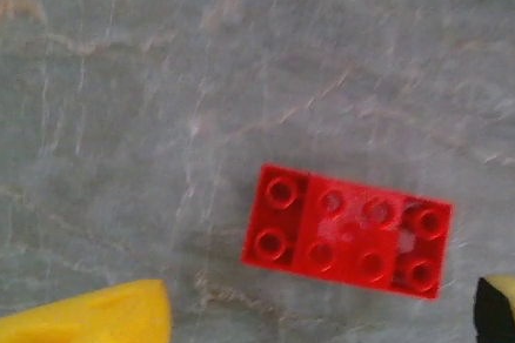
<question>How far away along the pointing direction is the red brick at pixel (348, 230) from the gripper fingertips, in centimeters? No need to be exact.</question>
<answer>About 5 centimeters.</answer>
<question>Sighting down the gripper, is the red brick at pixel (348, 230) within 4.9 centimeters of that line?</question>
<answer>Yes.</answer>
